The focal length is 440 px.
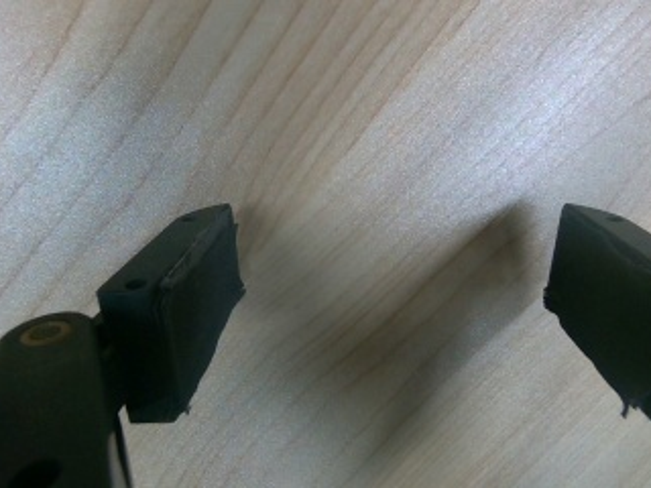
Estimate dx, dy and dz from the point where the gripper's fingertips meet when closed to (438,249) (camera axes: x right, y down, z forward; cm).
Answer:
(0.8, -0.1, -0.2)

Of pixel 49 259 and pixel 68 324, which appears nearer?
pixel 68 324

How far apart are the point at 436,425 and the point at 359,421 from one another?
2.1cm

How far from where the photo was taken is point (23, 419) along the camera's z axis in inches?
2.14

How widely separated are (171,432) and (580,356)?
0.109 meters

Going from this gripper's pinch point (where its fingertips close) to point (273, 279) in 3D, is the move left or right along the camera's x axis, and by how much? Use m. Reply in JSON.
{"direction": "left", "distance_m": 0.032}

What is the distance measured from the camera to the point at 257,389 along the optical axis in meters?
0.114

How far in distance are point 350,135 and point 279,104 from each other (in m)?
0.018

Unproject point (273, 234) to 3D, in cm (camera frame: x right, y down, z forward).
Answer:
(-1.2, -0.2, 10.8)

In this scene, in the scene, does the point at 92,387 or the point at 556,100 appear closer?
the point at 92,387

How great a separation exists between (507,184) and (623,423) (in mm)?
76

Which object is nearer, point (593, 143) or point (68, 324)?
point (68, 324)

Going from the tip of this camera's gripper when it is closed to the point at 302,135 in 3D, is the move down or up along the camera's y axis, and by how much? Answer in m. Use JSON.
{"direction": "up", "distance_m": 0.027}

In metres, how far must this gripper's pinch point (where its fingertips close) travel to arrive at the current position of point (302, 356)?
0.037

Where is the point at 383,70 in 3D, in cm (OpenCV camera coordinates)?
(1.4, -4.0, 10.1)

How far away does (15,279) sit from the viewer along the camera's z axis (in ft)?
0.360

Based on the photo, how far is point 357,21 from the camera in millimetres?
100

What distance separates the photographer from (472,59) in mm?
101

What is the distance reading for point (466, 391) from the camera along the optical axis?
0.374ft

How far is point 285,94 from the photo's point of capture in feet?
0.336

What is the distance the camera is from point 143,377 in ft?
0.233

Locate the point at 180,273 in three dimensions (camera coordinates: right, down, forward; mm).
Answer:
(-23, 5, 72)

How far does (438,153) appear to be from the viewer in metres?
0.104

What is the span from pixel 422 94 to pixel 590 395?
0.303 ft
